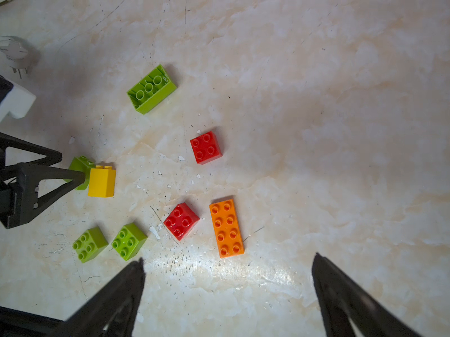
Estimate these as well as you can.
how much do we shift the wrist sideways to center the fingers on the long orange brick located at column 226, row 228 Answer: For the long orange brick located at column 226, row 228: 0.3 cm left.
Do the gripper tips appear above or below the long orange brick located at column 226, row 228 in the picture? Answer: The gripper tips appear below the long orange brick located at column 226, row 228 in the picture.
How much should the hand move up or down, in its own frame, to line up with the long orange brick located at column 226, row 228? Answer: The up/down move of the end effector in its own frame that lines it up with the long orange brick located at column 226, row 228 is 8.9 cm down.
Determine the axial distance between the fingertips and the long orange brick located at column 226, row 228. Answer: The long orange brick located at column 226, row 228: 11.7 cm.
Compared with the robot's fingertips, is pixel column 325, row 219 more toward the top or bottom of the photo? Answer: Pixel column 325, row 219 is closer to the top edge than the robot's fingertips.
